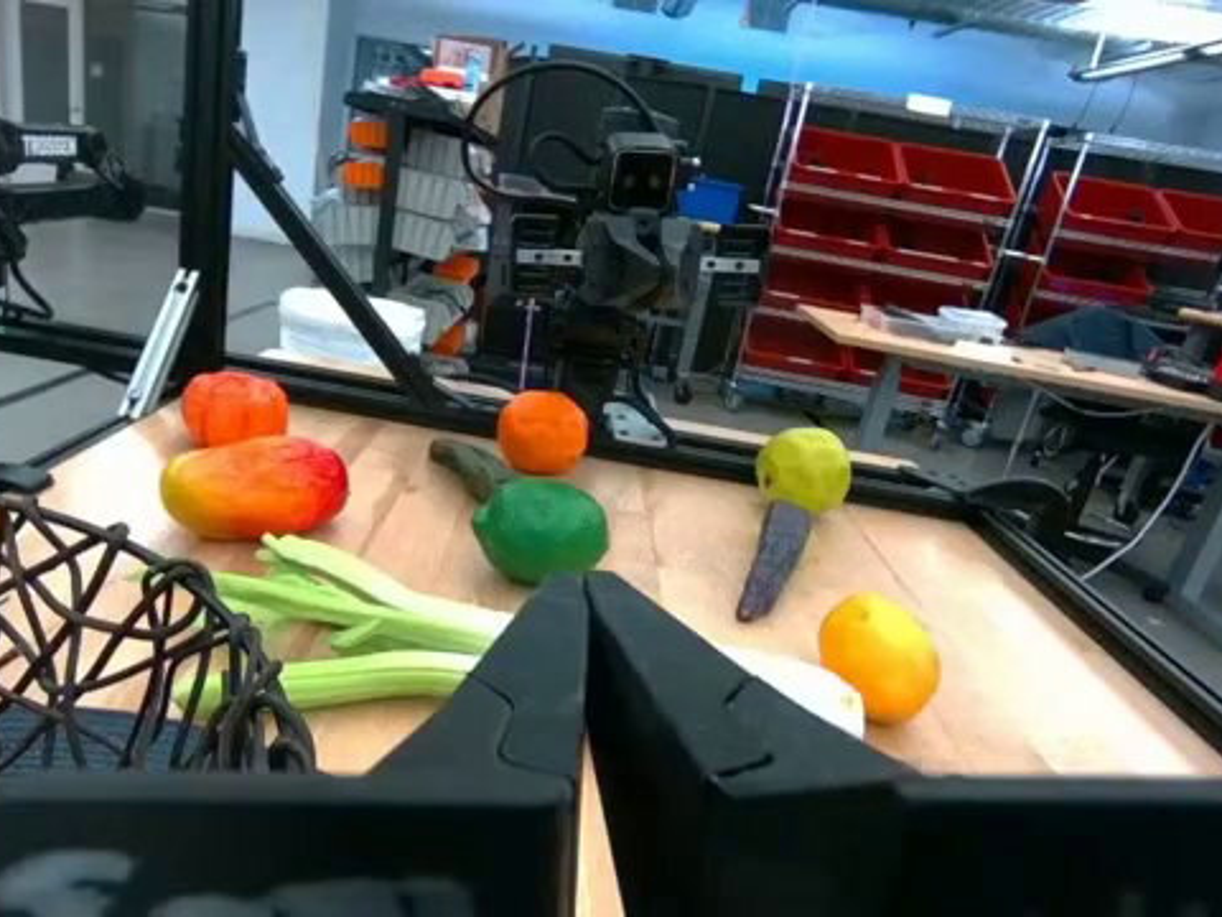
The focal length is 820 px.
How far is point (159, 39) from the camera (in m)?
5.292
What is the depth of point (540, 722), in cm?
6.5
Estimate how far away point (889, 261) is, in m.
3.949
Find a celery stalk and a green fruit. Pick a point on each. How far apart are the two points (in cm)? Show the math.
Celery stalk: at (406, 673), depth ≈ 36.7 cm
Green fruit: at (540, 520), depth ≈ 46.9 cm
Offset across the image ≈ 9.0 cm
Depth offset = 46.9 - 36.7 = 10.2 cm
Straight-line distance = sqrt(offset across the image^2 + depth offset^2) = sqrt(9.0^2 + 10.2^2) = 13.6 cm
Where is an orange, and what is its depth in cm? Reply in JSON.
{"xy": [877, 645], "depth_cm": 40.2}
